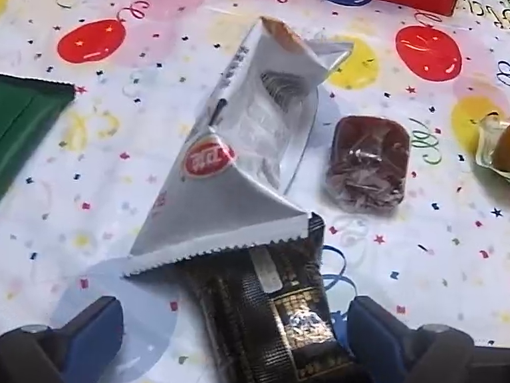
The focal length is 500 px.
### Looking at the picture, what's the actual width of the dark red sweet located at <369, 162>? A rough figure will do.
3 centimeters

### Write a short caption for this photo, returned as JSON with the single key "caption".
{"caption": "Wrapped snacks on a festive balloon-print tablecloth, seen between two gripper fingers"}

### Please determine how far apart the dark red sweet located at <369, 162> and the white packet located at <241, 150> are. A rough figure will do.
6 centimeters

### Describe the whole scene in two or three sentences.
Several packaged items lie on a white surface printed with colourful balloons, streamers and confetti. A silvery-white packet with a red oval logo rests by a black and gold wrapper, with a small dark red item in clear wrap nearby. Parts of a green packet and other items show at the edges, and two gripper fingers are visible at the bottom.

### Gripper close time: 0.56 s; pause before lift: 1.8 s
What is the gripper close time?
0.56 s

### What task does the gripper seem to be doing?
It seems to be reaching to pick up a wrapped item from the table.

